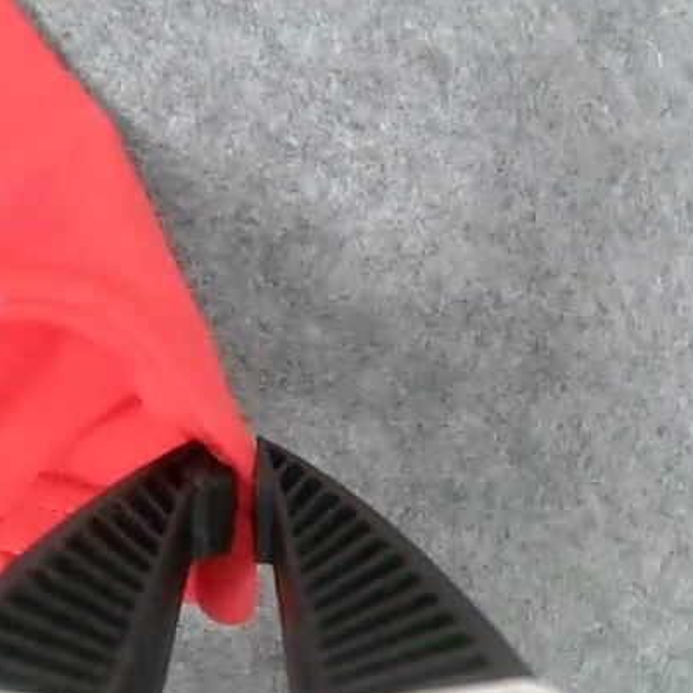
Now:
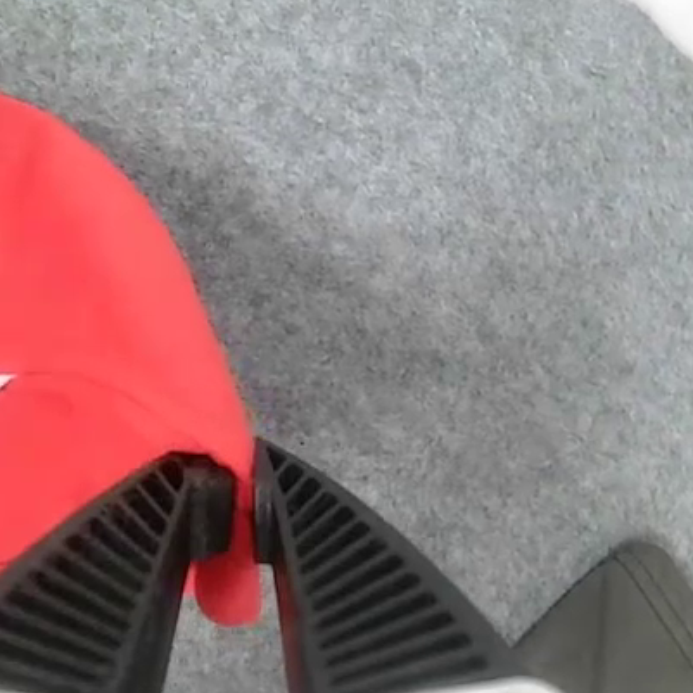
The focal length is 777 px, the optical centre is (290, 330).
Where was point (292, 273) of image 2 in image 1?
[243, 372]
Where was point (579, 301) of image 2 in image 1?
[656, 401]
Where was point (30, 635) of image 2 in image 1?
on the gripper
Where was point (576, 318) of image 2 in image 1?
[650, 426]
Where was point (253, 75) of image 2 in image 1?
[192, 72]
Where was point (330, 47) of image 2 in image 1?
[313, 29]
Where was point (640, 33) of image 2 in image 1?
out of view
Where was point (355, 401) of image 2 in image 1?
hidden
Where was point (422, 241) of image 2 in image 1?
[437, 320]
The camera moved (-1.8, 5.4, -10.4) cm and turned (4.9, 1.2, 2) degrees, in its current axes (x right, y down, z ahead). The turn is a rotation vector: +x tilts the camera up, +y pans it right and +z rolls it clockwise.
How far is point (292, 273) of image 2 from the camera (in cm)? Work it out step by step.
Match in image 1: (243, 372)
Lens distortion: small
Without the rotation = (243, 372) rotated by (-4.9, -1.2, -2) degrees = (229, 441)
Parallax in y = 441 − 273 = 168 px
Pixels from centre = 441 − 330 = 111 px
Depth = (focal length × move down − pixels from centre × move ahead) / parallax = (777 × 5.4 − 111 × (-10.4)) / 168 = (4195.8 − (-1154.4)) / 168 = 5350.2 / 168 = 31.8 cm
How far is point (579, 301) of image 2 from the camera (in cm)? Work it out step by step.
Match in image 1: (656, 401)
Lens distortion: small
Without the rotation = (656, 401) rotated by (-4.9, -1.2, -2) degrees = (644, 455)
Parallax in y = 455 − 301 = 154 px
Pixels from centre = 455 − 330 = 125 px
Depth = (focal length × move down − pixels from centre × move ahead) / parallax = (777 × 5.4 − 125 × (-10.4)) / 154 = (4195.8 − (-1300)) / 154 = 5495.8 / 154 = 35.7 cm
